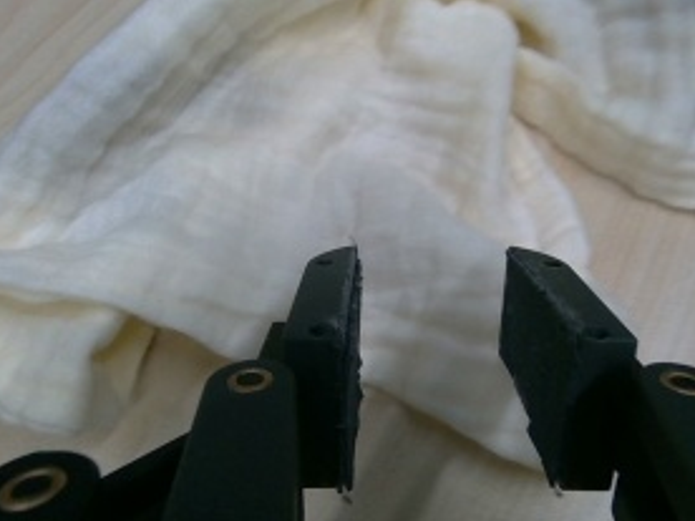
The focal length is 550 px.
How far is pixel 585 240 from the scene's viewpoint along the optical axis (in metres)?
0.138

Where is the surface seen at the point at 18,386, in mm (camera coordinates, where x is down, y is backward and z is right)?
(21, -96, -56)

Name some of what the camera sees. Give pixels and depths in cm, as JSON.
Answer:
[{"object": "cloth", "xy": [356, 147], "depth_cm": 15.5}]

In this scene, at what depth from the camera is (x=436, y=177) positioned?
0.492 feet

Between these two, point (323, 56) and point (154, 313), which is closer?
point (154, 313)

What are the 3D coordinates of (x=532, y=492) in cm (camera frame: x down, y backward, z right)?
(4.9, -11.3, 3.9)

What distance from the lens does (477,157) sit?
0.499ft

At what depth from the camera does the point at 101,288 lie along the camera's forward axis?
103 millimetres

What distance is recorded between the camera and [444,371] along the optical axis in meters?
0.125

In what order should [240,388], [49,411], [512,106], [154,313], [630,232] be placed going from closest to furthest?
[240,388] → [49,411] → [154,313] → [630,232] → [512,106]

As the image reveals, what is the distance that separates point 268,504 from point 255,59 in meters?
0.141

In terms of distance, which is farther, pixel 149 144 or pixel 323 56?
pixel 323 56

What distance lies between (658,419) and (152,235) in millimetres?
105

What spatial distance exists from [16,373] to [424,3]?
0.474 ft

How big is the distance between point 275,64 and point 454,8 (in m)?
0.057

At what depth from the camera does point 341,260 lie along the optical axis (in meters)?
0.095

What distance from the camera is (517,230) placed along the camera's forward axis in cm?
14.1

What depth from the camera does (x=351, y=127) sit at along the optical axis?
0.159m
